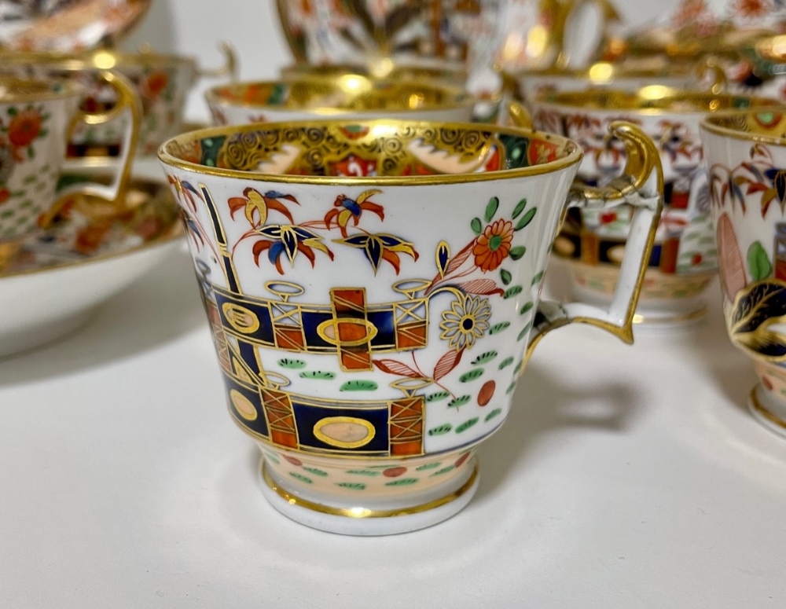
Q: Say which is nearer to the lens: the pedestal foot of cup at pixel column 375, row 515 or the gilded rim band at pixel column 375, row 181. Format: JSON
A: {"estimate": "gilded rim band"}
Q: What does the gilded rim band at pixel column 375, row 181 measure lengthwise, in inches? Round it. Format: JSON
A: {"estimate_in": 3}
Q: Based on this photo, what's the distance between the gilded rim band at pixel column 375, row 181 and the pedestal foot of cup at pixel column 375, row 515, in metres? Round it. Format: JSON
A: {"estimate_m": 0.07}
